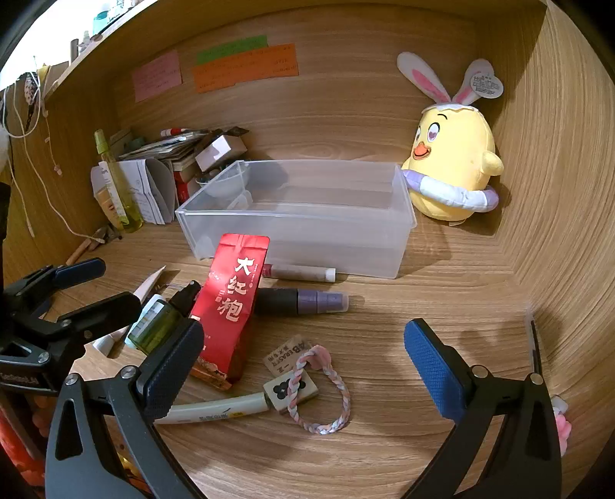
Please tell me the depth of the spot at [174, 311] as seen from the camera. 0.192 metres.
What distance is the dark green pump bottle at [160, 326] from the camera at? 0.177 metres.
Nearer to camera: the purple spray bottle at [304, 301], or the pale pen at [215, 413]? The pale pen.
The pale pen at [215, 413] to the spot at [446, 312], how far? 0.226 metres.
closest to cam between the tile charm at [308, 388] and the red tea pouch at [231, 307]? The tile charm.
